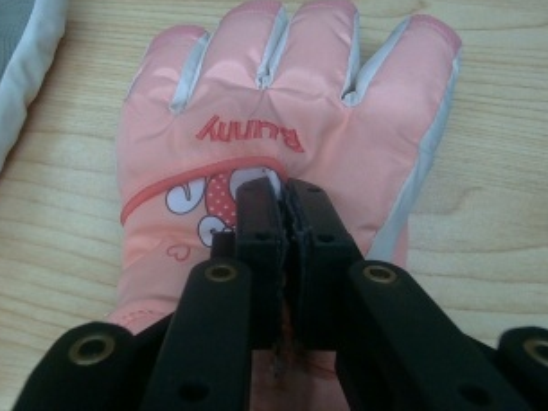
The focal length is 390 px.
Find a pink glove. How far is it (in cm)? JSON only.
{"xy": [256, 101], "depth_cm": 12.9}
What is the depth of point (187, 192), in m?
0.11
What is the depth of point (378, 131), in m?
0.12
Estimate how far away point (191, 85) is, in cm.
14.0
